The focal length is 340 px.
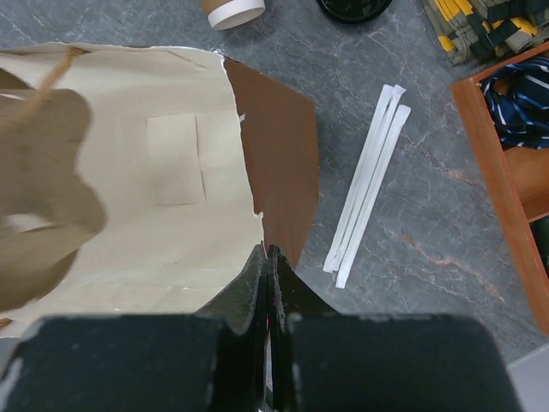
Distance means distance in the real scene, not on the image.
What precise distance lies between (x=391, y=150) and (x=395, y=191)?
0.171 ft

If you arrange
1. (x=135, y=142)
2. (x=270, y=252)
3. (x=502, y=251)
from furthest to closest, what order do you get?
(x=502, y=251) → (x=135, y=142) → (x=270, y=252)

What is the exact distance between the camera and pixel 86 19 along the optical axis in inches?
15.59

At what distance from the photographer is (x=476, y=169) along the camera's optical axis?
0.410 m

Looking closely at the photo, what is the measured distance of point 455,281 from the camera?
43.8 centimetres

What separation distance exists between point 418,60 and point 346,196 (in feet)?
0.588

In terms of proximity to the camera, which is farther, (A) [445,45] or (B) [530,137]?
(A) [445,45]

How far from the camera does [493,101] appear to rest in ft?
1.148

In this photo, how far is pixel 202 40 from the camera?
39.5 centimetres

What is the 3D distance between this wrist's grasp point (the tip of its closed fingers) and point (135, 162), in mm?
154

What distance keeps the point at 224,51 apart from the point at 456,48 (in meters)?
0.266

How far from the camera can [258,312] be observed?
0.258ft

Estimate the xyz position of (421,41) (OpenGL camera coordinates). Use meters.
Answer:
(0.173, 0.191, -0.386)

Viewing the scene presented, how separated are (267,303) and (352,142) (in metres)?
0.355

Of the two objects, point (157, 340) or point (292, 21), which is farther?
point (292, 21)

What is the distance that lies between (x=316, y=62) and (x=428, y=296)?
0.333 meters

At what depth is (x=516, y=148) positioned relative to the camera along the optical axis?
15.67 inches

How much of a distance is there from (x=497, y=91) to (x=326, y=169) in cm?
20.5

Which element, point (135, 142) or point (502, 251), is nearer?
point (135, 142)

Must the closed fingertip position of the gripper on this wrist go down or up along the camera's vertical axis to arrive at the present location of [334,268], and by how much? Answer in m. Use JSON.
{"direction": "down", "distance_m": 0.059}

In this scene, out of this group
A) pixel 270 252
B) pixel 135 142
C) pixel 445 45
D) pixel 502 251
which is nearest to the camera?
pixel 270 252

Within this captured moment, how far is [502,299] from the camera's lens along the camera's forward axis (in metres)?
0.440

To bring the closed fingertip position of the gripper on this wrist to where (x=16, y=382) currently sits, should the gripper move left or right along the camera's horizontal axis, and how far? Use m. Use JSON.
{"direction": "left", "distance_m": 0.022}

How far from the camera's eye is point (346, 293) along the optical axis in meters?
0.447

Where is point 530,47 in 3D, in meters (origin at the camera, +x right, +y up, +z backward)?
(0.266, 0.164, -0.344)

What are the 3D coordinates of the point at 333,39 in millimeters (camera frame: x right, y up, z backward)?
(70, 196, -389)

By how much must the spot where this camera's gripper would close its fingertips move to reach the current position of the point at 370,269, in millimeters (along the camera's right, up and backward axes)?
(129, -61, -290)
